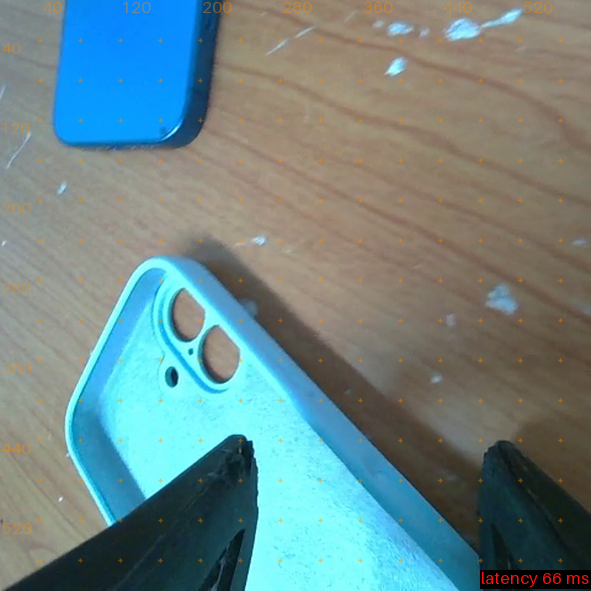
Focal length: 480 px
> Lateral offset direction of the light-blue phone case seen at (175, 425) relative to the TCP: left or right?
left
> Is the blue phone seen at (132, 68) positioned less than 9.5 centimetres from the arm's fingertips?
no
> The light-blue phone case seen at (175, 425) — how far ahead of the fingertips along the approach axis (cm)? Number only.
3.5
